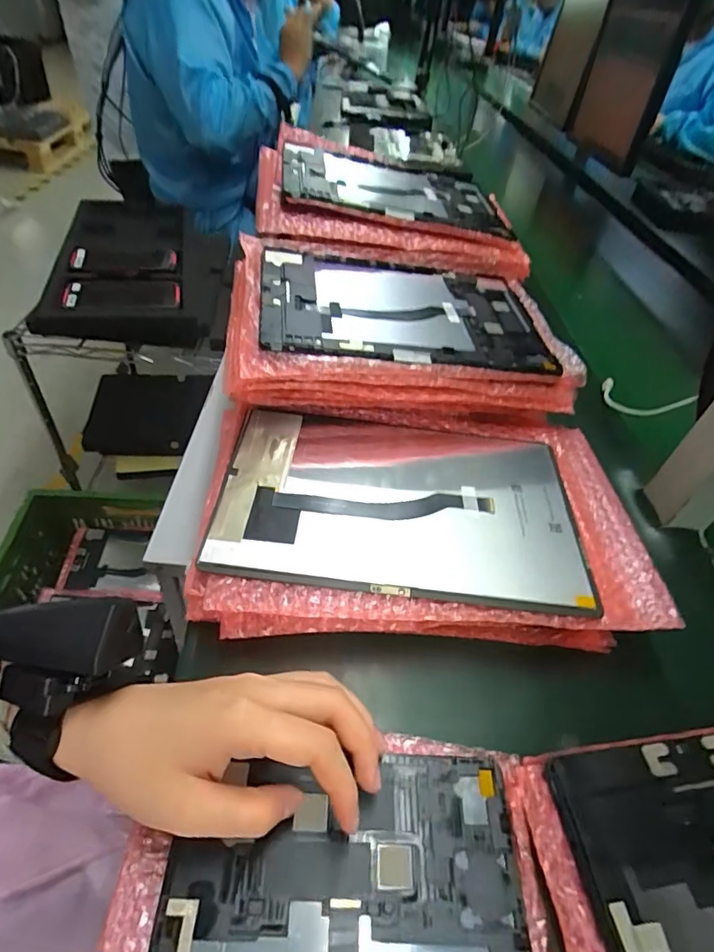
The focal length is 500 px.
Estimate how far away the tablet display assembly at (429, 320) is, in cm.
44.3
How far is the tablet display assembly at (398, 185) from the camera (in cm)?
56.8
